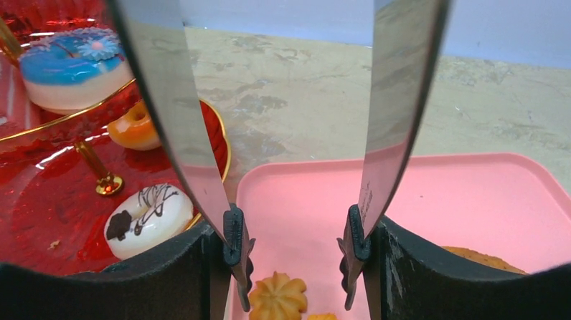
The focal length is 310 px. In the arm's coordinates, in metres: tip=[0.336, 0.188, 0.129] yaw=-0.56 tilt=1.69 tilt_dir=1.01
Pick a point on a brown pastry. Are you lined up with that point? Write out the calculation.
Brown pastry: pixel (277, 300)
Spot straight below the gripper: (301, 304)
Offset right in the picture: about -0.017 m
Offset up in the picture: about 0.002 m
Picture right, in the arm's axes = (cos(yaw), sin(yaw)) = (cos(-0.56), sin(-0.56)) = (0.847, -0.531)
Picture up, in the arm's axes = (-sin(yaw), cos(yaw)) = (0.531, 0.847)
Move = offset right * picture right + offset up * picture up = -0.017 * (0.847, -0.531) + 0.002 * (0.531, 0.847) = (-0.013, 0.011) m
Goal = tip + move = (0.336, 0.188) + (-0.013, 0.011) = (0.323, 0.199) m
Distance to move = sqrt((-0.013)^2 + 0.011^2) = 0.017 m
Lined up (within 0.02 m)? 0.017 < 0.02, so yes
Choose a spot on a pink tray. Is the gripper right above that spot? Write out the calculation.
Pink tray: pixel (485, 203)
Spot straight below the gripper: (301, 304)
Offset right in the picture: about 0.173 m
Offset up in the picture: about 0.095 m
Picture right, in the arm's axes = (cos(yaw), sin(yaw)) = (cos(-0.56), sin(-0.56)) = (0.847, -0.531)
Picture up, in the arm's axes = (-sin(yaw), cos(yaw)) = (0.531, 0.847)
Move = offset right * picture right + offset up * picture up = 0.173 * (0.847, -0.531) + 0.095 * (0.531, 0.847) = (0.197, -0.011) m
Goal = tip + move = (0.336, 0.188) + (0.197, -0.011) = (0.533, 0.177) m
Distance to move = sqrt(0.197^2 + (-0.011)^2) = 0.197 m
Lined up (within 0.02 m)? 0.197 >= 0.02, so no
